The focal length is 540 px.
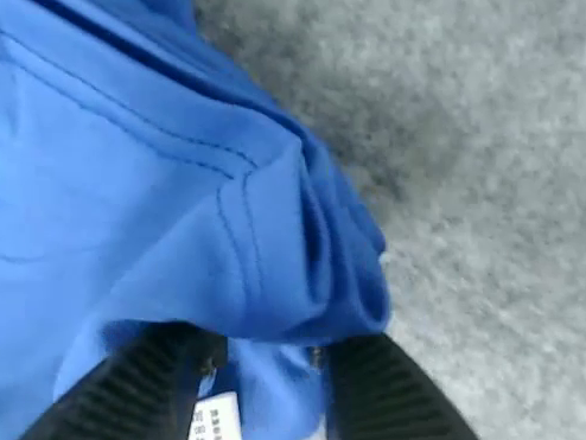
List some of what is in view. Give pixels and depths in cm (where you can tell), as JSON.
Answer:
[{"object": "white tag", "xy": [214, 426], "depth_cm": 14.9}, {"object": "blue shirt", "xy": [71, 171]}]

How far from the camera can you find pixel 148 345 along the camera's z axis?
10.9cm

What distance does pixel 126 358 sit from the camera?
0.339ft

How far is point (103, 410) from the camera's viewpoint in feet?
0.30

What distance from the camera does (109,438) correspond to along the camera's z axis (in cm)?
8.5

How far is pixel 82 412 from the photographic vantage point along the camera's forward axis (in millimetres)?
89

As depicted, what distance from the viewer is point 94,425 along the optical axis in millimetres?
87

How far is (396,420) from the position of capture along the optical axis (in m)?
0.09

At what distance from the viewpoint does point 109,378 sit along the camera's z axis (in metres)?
0.10
